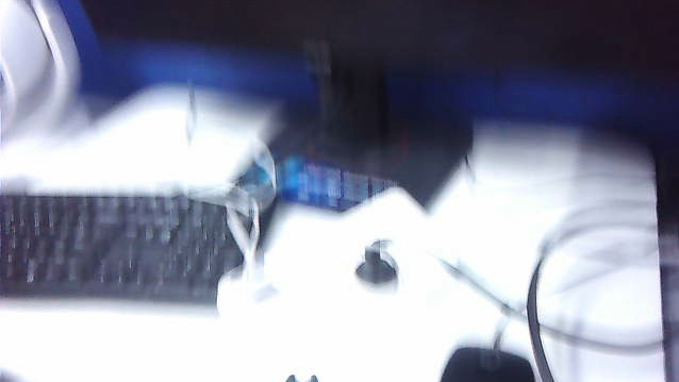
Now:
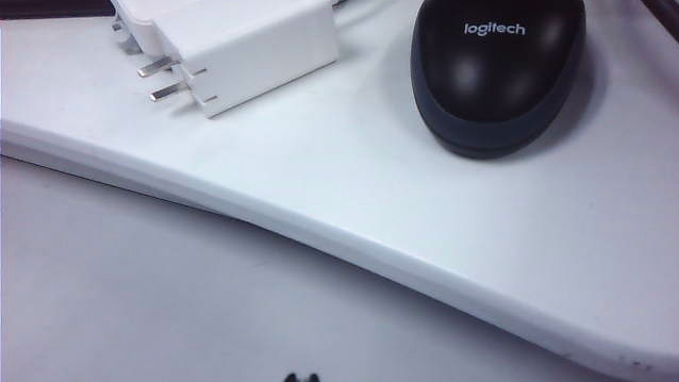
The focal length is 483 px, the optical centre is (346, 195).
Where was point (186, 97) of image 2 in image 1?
out of view
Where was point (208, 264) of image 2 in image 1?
out of view
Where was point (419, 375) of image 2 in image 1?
out of view
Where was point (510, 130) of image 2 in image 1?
out of view
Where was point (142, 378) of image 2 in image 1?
out of view
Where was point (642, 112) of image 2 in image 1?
out of view
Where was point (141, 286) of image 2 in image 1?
out of view
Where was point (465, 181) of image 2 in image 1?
out of view
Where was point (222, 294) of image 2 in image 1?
out of view
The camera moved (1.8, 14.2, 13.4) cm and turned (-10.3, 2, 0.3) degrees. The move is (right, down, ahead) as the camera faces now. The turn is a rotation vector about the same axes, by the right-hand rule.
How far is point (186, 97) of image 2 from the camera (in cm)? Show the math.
Match in image 1: out of view, so can't triangulate
Estimated depth ≈ 22.4 cm
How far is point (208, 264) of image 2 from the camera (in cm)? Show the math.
Match in image 1: out of view, so can't triangulate
Estimated depth ≈ 21.8 cm
